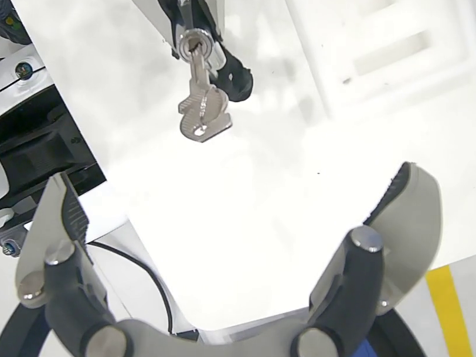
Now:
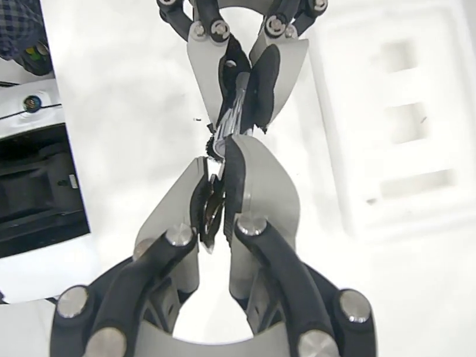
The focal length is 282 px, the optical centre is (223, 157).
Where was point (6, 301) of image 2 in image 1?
hidden
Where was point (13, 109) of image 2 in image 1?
[9, 80]
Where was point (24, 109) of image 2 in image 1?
[18, 77]
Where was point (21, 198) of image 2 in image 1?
[45, 161]
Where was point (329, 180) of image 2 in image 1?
[306, 70]
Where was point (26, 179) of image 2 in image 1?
[42, 143]
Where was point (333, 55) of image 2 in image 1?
out of view
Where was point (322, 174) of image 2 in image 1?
[298, 66]
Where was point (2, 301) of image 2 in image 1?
hidden
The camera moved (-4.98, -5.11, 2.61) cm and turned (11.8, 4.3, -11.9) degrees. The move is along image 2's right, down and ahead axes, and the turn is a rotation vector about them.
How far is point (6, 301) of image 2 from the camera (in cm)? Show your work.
In image 1: hidden, so can't triangulate
Depth ~ 76.1 cm
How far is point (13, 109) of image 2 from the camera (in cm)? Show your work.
In image 1: (9, 80)
Lens distortion: too large to triangulate
Depth ~ 68.9 cm
